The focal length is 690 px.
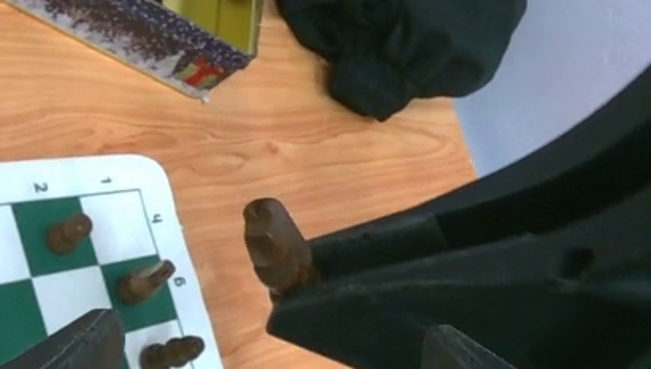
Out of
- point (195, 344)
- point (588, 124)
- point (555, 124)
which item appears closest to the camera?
point (588, 124)

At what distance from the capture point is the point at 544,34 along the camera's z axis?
2.201ft

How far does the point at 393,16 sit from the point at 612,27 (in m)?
0.25

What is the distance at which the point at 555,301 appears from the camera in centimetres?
15.2

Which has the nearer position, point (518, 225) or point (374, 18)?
point (518, 225)

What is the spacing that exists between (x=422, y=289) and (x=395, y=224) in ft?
0.09

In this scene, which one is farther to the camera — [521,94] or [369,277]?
[521,94]

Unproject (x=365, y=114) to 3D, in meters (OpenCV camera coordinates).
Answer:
(0.030, -0.055, 0.559)

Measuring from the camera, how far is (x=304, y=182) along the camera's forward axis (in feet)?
1.57

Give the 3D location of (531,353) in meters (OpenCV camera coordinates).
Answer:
(0.049, 0.041, 0.164)

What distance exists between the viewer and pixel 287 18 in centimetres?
51.9

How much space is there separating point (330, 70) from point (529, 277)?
15.99 inches

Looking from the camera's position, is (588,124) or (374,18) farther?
(374,18)

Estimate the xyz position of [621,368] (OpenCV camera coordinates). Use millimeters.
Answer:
(65, 41, 153)

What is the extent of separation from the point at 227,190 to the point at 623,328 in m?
0.30

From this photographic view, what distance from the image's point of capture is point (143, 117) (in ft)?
1.29

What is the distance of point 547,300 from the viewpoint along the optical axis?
0.15 m

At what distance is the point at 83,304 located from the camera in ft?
1.06

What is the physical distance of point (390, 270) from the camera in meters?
0.17

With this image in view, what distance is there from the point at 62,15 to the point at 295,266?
0.25 m

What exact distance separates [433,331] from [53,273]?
0.23 metres

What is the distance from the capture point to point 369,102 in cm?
52.6

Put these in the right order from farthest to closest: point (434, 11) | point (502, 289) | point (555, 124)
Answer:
1. point (555, 124)
2. point (434, 11)
3. point (502, 289)
